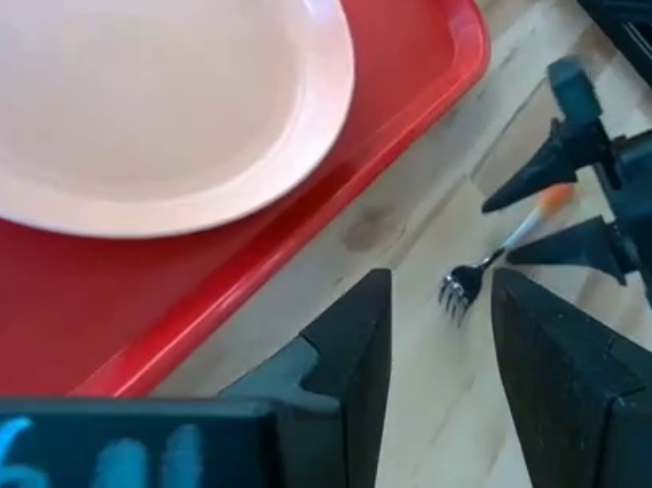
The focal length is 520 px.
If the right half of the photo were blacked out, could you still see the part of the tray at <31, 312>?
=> yes
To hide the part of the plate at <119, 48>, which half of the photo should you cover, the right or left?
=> left
